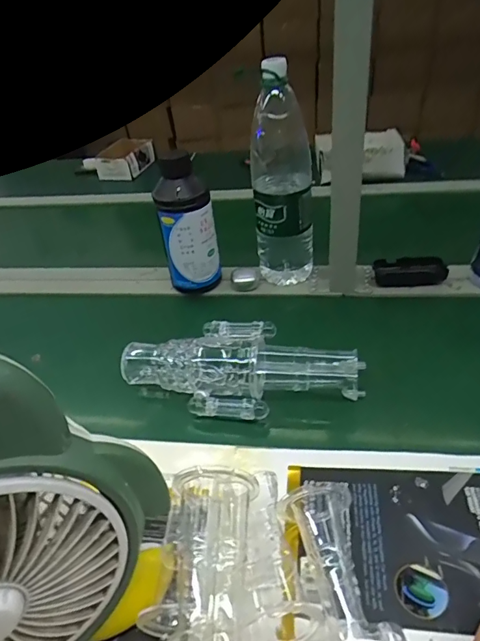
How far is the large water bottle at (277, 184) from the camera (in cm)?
69.7
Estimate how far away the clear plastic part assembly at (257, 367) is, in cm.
58.3
